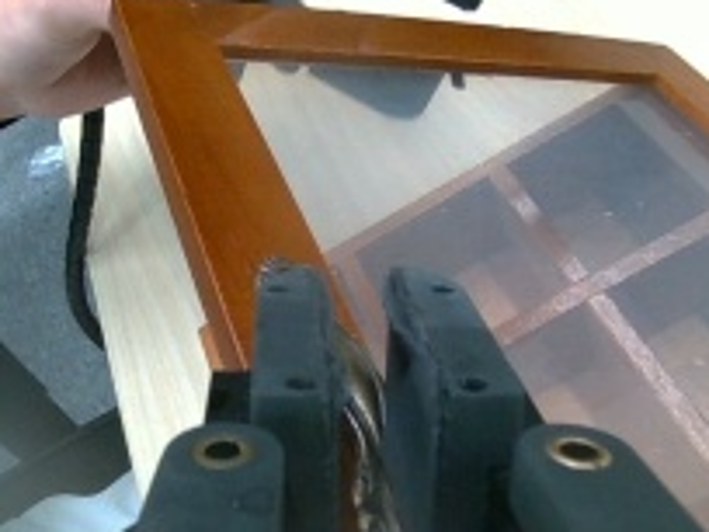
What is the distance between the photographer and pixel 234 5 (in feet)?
0.73

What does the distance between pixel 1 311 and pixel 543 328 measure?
169.3cm

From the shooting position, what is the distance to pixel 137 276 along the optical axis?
397 millimetres

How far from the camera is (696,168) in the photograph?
0.24 metres

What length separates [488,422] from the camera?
0.263ft

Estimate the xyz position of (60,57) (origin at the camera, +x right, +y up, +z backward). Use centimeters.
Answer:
(-11.5, 8.2, -28.7)

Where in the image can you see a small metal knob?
(363, 471)

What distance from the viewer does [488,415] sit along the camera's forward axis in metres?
0.08

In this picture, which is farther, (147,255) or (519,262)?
(147,255)

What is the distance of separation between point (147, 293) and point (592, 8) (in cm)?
26.4

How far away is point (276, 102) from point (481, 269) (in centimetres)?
7.1

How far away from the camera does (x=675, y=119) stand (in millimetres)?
260

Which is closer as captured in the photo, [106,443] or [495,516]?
[495,516]

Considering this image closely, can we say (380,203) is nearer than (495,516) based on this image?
No

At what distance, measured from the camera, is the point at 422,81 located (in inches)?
9.13

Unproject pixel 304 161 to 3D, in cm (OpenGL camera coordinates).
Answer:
(-1.3, 2.6, -19.3)

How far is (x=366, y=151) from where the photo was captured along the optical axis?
20.3 centimetres

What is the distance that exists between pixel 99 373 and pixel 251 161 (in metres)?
1.38
